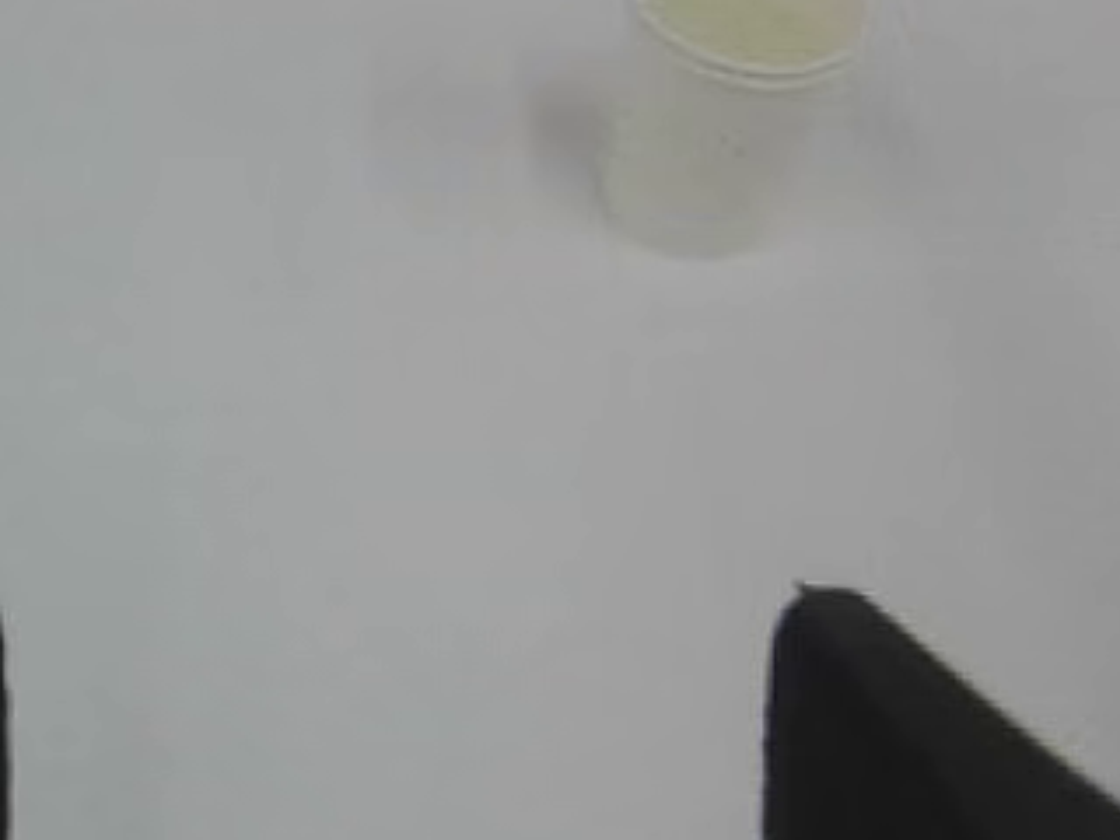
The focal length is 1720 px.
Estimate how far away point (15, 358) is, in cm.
48.1
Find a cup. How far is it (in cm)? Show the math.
Location: (743, 12)
Edge pixels: (622, 75), (819, 107)
Apparent span = sqrt((819 - 622)**2 + (107 - 75)**2) = 200 px
Actual span ~ 5.8 cm
Depth = focal length * actual span / apparent span = 1720 * 5.8 / 200 = 49.9 cm
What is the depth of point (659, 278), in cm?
52.6
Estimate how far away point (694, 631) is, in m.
0.436
